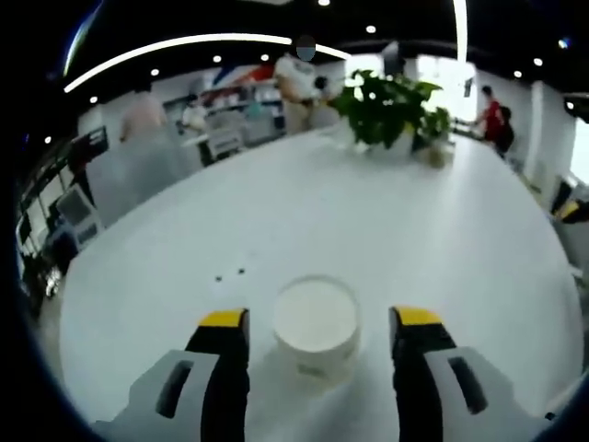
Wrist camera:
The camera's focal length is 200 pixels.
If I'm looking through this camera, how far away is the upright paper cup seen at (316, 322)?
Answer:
About 9.5 cm from the camera.
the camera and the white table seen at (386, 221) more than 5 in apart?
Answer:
yes
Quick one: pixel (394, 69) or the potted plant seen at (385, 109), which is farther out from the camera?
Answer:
Pixel (394, 69), by depth.
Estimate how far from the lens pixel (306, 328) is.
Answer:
Roughly 9.3 cm from the viewpoint.
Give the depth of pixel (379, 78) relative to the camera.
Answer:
It's about 40.5 cm away.
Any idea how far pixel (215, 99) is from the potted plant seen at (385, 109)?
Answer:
Somewhere around 478.4 cm.
